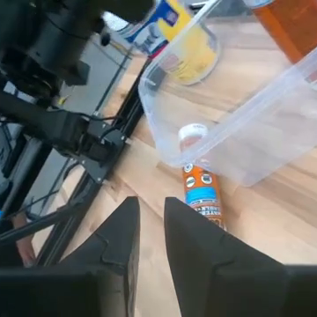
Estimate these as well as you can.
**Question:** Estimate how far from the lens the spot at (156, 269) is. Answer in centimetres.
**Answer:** ~45.7 cm.

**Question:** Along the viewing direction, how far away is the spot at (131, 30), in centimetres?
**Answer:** ~44.8 cm.

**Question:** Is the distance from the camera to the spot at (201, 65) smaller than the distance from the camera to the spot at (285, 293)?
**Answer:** No.

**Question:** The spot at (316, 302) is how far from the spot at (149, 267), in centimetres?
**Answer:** ~46.0 cm.

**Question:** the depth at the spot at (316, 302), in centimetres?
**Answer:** ~3.9 cm.

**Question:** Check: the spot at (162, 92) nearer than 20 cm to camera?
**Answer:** No.

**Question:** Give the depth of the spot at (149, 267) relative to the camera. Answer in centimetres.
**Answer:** ~46.8 cm.

